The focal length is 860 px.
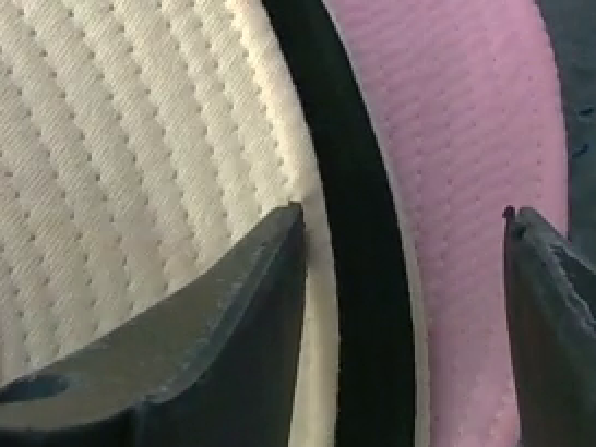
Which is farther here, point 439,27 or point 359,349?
point 439,27

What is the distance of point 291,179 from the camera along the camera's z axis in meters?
0.141

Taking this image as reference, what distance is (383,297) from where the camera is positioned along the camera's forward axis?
0.485 feet

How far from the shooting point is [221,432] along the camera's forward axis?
0.081 metres

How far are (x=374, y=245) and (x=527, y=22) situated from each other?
5.9 cm

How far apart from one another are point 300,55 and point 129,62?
28mm

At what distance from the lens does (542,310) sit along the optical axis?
10.1 centimetres

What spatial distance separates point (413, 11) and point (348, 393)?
77mm

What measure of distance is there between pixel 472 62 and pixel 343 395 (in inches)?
2.70

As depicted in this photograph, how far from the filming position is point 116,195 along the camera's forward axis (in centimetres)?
14.6

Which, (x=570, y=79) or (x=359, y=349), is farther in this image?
(x=570, y=79)

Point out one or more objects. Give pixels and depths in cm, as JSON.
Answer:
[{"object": "pink hat", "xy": [437, 5], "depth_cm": 17.2}]

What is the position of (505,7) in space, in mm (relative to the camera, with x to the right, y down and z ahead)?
(43, -44, 169)

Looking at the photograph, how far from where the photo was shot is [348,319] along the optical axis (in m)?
0.147

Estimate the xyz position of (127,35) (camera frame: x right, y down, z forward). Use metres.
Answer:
(-0.028, -0.031, 0.143)

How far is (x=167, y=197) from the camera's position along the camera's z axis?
146 mm

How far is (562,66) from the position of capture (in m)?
0.282
